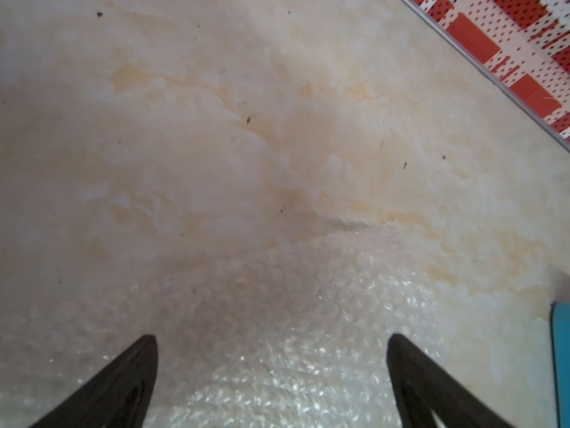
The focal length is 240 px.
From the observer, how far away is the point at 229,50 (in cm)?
16.0

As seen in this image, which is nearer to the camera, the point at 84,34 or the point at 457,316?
the point at 84,34

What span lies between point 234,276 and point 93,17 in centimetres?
16.2

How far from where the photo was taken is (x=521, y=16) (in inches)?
11.08

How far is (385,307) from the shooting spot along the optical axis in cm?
16.2

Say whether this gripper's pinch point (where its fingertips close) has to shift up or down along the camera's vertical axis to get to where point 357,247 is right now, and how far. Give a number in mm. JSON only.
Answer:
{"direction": "up", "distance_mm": 29}

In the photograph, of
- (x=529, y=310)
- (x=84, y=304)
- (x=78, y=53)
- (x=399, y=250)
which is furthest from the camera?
(x=529, y=310)

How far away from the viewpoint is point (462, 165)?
22.6cm

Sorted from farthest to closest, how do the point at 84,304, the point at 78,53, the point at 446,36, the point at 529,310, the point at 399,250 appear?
the point at 446,36, the point at 529,310, the point at 399,250, the point at 78,53, the point at 84,304

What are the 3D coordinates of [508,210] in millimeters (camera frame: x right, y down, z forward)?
(206, -3, 237)

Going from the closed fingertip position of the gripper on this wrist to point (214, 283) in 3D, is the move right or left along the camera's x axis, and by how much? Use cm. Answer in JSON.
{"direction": "left", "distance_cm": 3.1}

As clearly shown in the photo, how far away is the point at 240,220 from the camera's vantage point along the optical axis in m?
0.137

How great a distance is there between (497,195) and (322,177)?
184 millimetres

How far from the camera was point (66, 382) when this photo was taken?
94 mm

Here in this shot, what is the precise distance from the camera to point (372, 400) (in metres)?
0.144

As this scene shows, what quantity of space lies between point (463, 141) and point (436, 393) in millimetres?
233

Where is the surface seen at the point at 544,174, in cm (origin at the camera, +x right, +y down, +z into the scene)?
(27.6, -3.9, 27.6)

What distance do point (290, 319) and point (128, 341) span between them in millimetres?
81

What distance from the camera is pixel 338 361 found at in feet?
0.465

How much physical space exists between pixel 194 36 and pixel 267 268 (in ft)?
0.483

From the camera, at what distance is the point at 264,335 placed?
129 mm

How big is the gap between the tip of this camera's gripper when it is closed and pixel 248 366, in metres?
0.038

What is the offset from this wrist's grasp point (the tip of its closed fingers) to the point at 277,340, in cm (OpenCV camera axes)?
(0.2, 1.5, 3.5)

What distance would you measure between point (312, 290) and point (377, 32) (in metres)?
0.225

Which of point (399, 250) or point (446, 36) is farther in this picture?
point (446, 36)

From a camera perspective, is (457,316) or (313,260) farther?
(457,316)

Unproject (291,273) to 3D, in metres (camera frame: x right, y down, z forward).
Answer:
(0.004, 0.033, 0.142)
